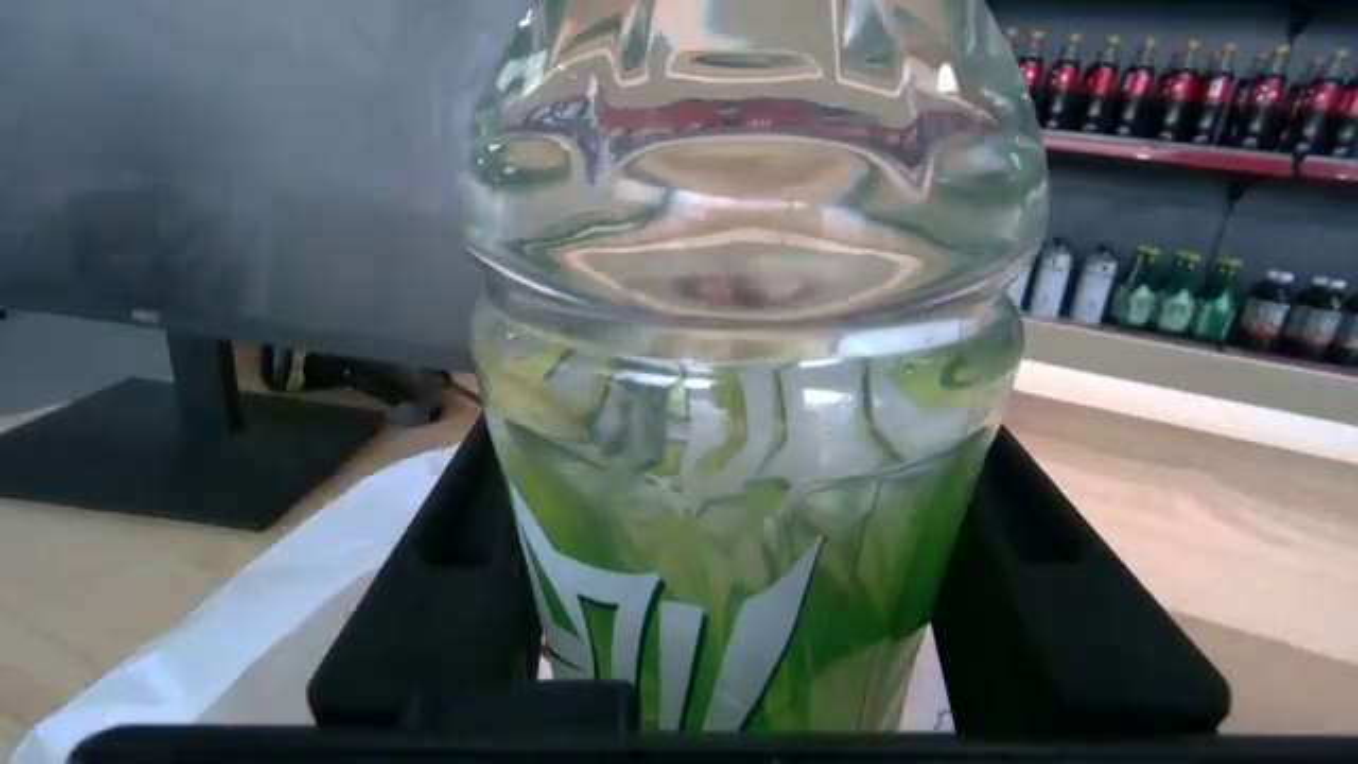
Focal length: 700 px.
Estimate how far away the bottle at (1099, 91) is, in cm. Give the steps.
Physical span ≈ 15.6 cm
Edges: (1097, 132), (1102, 50)
Span in the image = √((1102 − 1097)² + (132 − 50)²) = 82 px
Depth = focal length × physical span ÷ span in the image = 700 × 15.6 ÷ 82 = 133.2 cm
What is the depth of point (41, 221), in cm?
46.7
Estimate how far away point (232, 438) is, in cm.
52.6
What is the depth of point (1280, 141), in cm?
129.9
